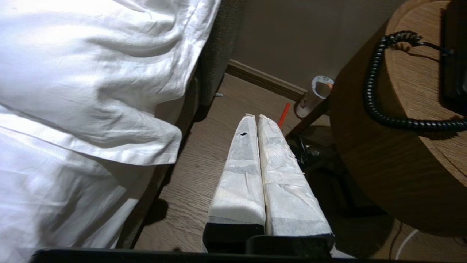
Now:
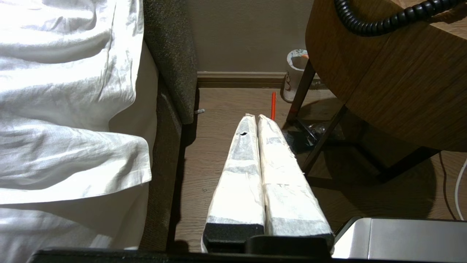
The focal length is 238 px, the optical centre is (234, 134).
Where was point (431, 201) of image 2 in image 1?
[378, 246]
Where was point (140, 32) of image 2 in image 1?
[204, 38]
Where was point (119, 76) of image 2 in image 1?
[178, 74]
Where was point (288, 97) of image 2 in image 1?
[300, 113]
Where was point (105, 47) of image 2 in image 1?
[175, 46]
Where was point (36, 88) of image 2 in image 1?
[127, 80]
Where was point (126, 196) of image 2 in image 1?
hidden
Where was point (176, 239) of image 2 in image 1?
[159, 197]
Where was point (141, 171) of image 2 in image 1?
[170, 154]
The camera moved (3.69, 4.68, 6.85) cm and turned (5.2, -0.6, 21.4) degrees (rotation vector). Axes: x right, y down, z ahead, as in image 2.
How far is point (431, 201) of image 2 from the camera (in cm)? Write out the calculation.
Same point in image 1: (378, 246)
Lens distortion: small
Without the rotation = (378, 246) rotated by (-5.2, 0.6, -21.4) degrees = (423, 209)
Shift in x = 423 - 431 = -8 px, too small to triangulate
Estimated depth: about 74.0 cm
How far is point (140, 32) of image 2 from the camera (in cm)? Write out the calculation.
Same point in image 1: (204, 38)
Lens distortion: small
Without the rotation = (204, 38) rotated by (-5.2, 0.6, -21.4) degrees = (179, 78)
Shift in y = 78 - 32 = 46 px
Pixels from centre = 78 - 134 = -56 px
Depth = (focal length * move down - pixels from centre * move ahead) / shift = (238 * 4.68 - (-56) * 6.85) / 46 = (1113.84 - (-383.6)) / 46 = 1497.44 / 46 = 32.6 cm
